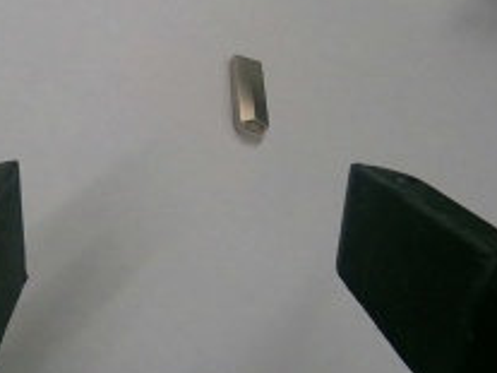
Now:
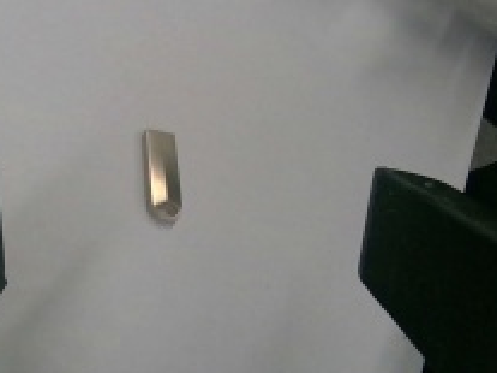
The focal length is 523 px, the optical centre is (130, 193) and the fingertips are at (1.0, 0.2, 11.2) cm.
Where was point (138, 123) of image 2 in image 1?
[225, 50]
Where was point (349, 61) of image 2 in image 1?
[434, 14]
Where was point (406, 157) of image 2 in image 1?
[486, 114]
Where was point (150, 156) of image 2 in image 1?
[237, 79]
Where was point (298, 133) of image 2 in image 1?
[381, 75]
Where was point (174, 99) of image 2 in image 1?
[260, 32]
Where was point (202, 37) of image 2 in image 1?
out of view
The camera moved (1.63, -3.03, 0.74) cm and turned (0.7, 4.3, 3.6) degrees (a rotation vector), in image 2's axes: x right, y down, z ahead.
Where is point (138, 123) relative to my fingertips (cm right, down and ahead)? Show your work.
In image 1: (225, 50)
Lens distortion: small
Corrected for the turn = (225, 50) rotated by (-0.7, -4.3, -3.6) degrees = (176, 54)
Shift in y = 54 - 123 = -69 px
Pixels from centre = 54 - 193 = -139 px
Depth = (focal length * move down - pixels from centre * move ahead) / shift = (523 * (-3.03) - (-139) * 0.74) / (-69) = (-1584.69 - (-102.86)) / (-69) = -1481.83 / (-69) = 21.5 cm
Right of the camera = (x - centre x) * depth / focal length = (138 - 130) * 21.5 / 523 = 0.3 cm
Down from the camera = (y - centre y) * depth / focal length = (123 - 193) * 21.5 / 523 = -2.9 cm
From the fingertips = (right, down, depth) - fingertips = (0.3, -2.9, 21.5) - (1.0, 0.2, 11.2) = (-0.7, -3.1, 10.3) cm
Between the fingers? no
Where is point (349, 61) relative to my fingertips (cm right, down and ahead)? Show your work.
In image 1: (434, 14)
Lens distortion: small
Corrected for the turn = (434, 14) rotated by (-0.7, -4.3, -3.6) degrees = (372, 11)
Shift in y = 11 - 61 = -50 px
Pixels from centre = 11 - 193 = -182 px
Depth = (focal length * move down - pixels from centre * move ahead) / shift = (523 * (-3.03) - (-182) * 0.74) / (-50) = (-1584.69 - (-134.68)) / (-50) = -1450.01 / (-50) = 29.0 cm
Right of the camera = (x - centre x) * depth / focal length = (349 - 130) * 29.0 / 523 = 12.1 cm
Down from the camera = (y - centre y) * depth / focal length = (61 - 193) * 29.0 / 523 = -7.3 cm
From the fingertips = (right, down, depth) - fingertips = (12.1, -7.3, 29.0) - (1.0, 0.2, 11.2) = (11.1, -7.5, 17.8) cm
Between the fingers? no
